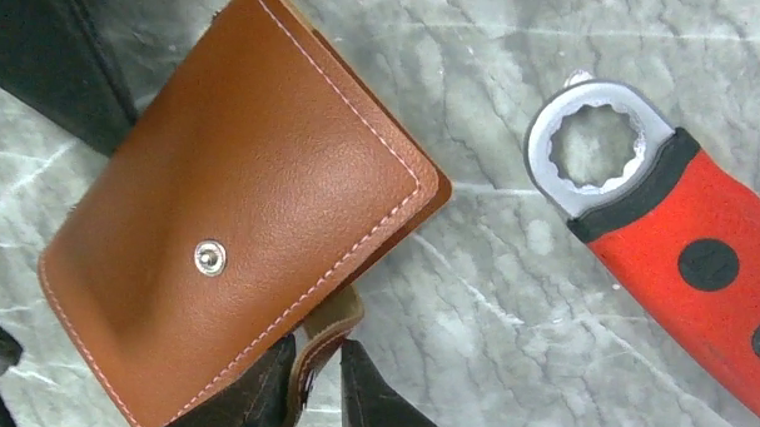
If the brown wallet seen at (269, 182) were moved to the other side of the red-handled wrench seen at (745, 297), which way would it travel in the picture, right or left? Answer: right
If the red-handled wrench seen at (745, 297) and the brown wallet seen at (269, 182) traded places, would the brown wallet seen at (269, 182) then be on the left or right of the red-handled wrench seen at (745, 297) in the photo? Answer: right
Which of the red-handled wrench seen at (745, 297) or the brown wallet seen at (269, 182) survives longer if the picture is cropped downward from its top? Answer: the red-handled wrench
